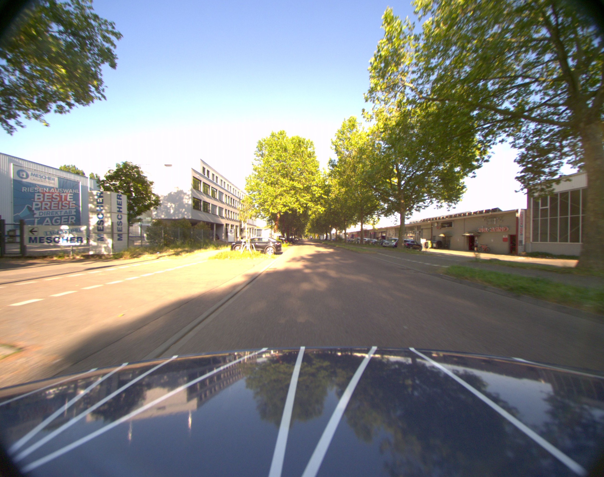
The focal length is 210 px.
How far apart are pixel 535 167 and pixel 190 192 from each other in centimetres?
3753

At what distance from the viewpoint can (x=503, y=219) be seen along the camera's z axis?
2659cm

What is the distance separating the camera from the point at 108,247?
14.2m

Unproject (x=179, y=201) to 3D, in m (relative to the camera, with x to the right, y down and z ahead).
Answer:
(-20.08, -6.44, 34.37)

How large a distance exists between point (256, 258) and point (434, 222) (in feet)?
124

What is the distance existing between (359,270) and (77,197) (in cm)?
5202

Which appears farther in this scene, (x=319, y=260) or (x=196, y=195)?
(x=196, y=195)

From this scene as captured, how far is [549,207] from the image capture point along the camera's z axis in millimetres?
23444

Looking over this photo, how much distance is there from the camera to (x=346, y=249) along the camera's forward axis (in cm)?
2061

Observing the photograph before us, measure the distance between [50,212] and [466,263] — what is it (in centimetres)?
5315

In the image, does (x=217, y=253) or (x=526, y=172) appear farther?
(x=217, y=253)

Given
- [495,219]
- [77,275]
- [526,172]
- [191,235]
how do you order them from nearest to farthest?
1. [77,275]
2. [526,172]
3. [191,235]
4. [495,219]

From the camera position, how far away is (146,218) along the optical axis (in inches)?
1395

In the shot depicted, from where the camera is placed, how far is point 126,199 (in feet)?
53.1

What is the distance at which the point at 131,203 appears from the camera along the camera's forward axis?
1692 centimetres

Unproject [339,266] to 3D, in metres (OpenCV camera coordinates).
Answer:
(1.64, 1.17, 9.57)

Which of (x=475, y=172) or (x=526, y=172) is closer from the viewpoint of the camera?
(x=526, y=172)

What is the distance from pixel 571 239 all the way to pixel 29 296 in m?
35.5

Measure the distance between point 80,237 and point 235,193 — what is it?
1803 inches

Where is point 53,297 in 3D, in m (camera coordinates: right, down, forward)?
(-6.78, 1.54, 5.75)

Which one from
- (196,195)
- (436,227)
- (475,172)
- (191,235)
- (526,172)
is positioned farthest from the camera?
(436,227)

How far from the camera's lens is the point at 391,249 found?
59.9ft

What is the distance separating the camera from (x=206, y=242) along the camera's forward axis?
27.8 metres
